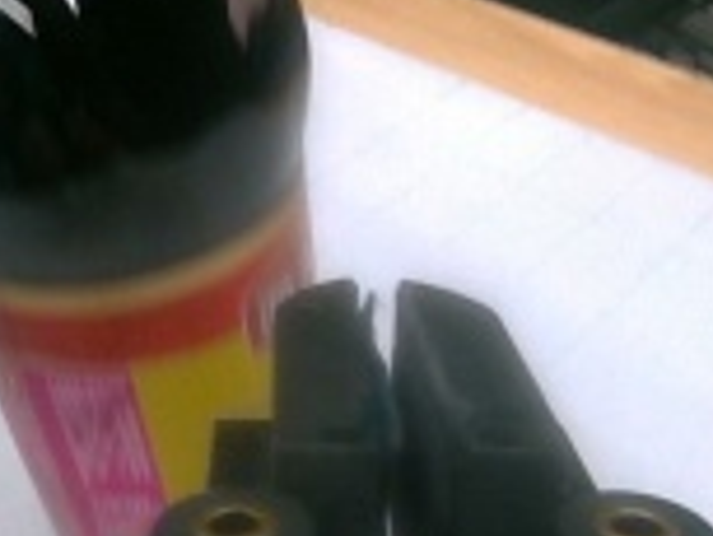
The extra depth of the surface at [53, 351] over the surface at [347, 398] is 5.4 cm.
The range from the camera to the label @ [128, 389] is 14.5 cm.
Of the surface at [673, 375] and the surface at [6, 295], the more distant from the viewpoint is the surface at [673, 375].
